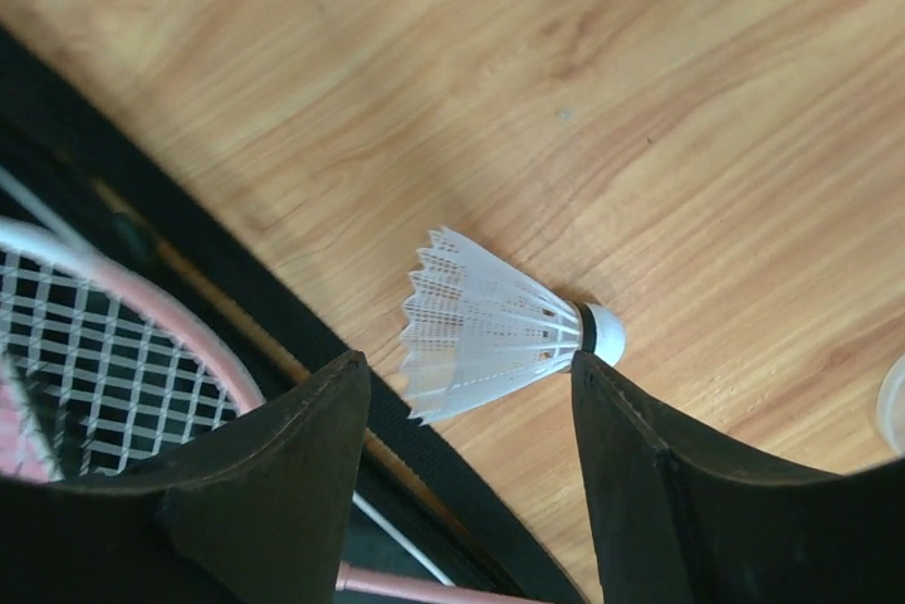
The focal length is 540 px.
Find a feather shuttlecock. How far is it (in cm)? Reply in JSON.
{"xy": [493, 336], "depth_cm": 19.2}
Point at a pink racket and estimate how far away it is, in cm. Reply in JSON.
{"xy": [93, 376], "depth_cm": 17.4}
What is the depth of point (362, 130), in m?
0.189
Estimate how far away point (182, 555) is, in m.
0.056
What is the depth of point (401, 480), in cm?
22.4
